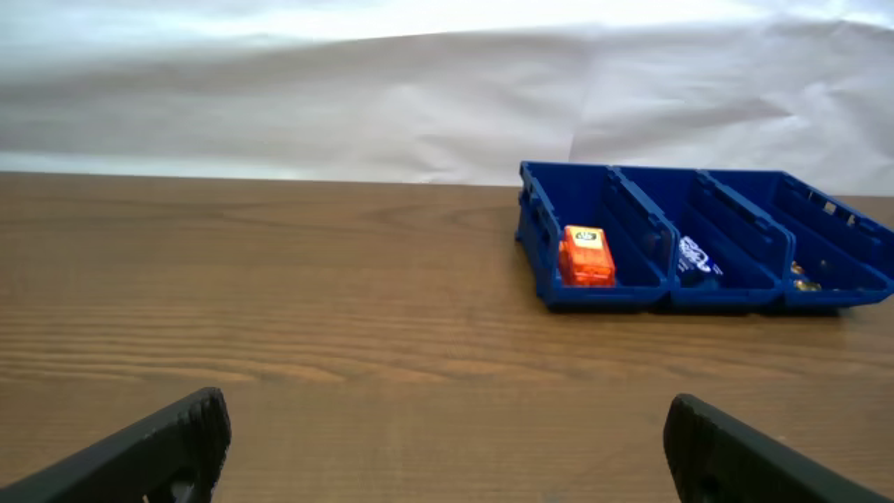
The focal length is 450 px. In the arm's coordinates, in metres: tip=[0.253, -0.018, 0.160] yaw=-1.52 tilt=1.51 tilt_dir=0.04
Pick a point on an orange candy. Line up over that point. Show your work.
Orange candy: at (584, 253)
Where the gripper would land: below the picture
Offset right in the picture ≈ 0.120 m
Offset up in the picture ≈ 0.283 m
Picture right, in the arm's axes = (cos(yaw), sin(yaw)) = (cos(-1.52), sin(-1.52)) = (0.051, -0.999)
Picture up, in the arm's axes = (-sin(yaw), cos(yaw)) = (0.999, 0.051)
Move = offset right × picture right + offset up × picture up = 0.120 × (0.051, -0.999) + 0.283 × (0.999, 0.051) = (0.289, -0.105) m
Target = tip + move = (0.253, -0.018) + (0.289, -0.105) = (0.542, -0.123) m
Distance to move = √(0.289² + (-0.105)²) = 0.307 m
Lined up before moving (within 0.02 m)? 0.307 ≥ 0.02, so no
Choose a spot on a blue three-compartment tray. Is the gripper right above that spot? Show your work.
Blue three-compartment tray: at (764, 224)
Where the gripper would land: below the picture
Offset right in the picture ≈ 0.272 m
Offset up in the picture ≈ 0.300 m
Picture right, in the arm's axes = (cos(yaw), sin(yaw)) = (cos(-1.52), sin(-1.52)) = (0.051, -0.999)
Picture up, in the arm's axes = (-sin(yaw), cos(yaw)) = (0.999, 0.051)
Move = offset right × picture right + offset up × picture up = 0.272 × (0.051, -0.999) + 0.300 × (0.999, 0.051) = (0.314, -0.256) m
Target = tip + move = (0.253, -0.018) + (0.314, -0.256) = (0.567, -0.274) m
Distance to move = √(0.314² + (-0.256)²) = 0.405 m
Lined up (within 0.02 m)? 0.405 ≥ 0.02, so no
